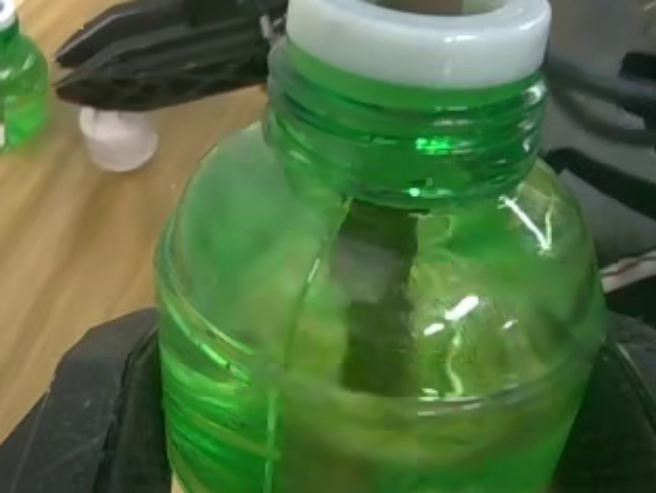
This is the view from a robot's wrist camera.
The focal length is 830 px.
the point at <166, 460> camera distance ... 8.0 centimeters.
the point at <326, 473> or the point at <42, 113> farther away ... The point at <42, 113>.
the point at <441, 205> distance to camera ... 6.6 centimeters.
